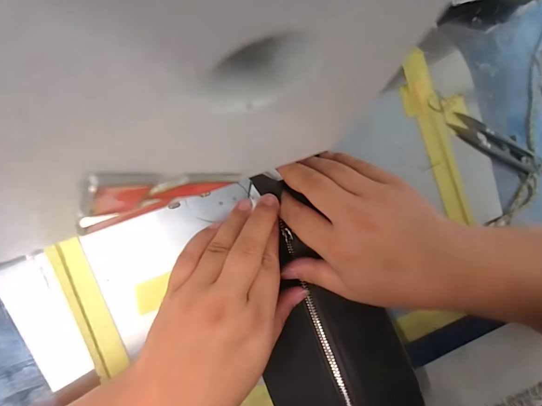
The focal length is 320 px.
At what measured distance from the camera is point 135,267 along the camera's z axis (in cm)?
26.8

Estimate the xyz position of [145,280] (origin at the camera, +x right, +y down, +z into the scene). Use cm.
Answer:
(-10.2, 6.3, 26.7)

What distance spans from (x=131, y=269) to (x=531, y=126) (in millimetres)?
409

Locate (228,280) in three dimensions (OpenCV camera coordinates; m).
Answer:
(-0.028, 0.052, 0.213)

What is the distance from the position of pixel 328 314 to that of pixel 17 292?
0.807 feet

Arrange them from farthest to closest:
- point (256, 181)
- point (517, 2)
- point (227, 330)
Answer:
point (517, 2) > point (256, 181) > point (227, 330)

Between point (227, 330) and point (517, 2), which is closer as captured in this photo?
point (227, 330)

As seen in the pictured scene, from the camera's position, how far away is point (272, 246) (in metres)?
0.238

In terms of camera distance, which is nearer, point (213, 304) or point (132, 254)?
point (213, 304)

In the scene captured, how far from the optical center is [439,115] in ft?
0.969

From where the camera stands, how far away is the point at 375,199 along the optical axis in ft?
0.712

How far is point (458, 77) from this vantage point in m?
0.309

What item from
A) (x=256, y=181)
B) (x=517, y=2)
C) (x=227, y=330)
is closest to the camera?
(x=227, y=330)

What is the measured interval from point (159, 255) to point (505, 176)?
33.8 cm

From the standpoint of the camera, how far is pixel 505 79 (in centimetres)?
30.6

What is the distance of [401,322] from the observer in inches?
11.41

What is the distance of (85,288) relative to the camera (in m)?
0.265

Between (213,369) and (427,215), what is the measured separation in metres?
0.183

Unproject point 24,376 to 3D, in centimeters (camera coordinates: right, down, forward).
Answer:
(-18.7, 13.3, 25.6)

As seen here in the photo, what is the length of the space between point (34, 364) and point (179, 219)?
15.4 cm

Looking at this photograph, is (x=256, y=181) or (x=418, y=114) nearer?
(x=256, y=181)

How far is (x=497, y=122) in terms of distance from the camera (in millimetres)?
313

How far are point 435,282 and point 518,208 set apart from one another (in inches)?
6.32
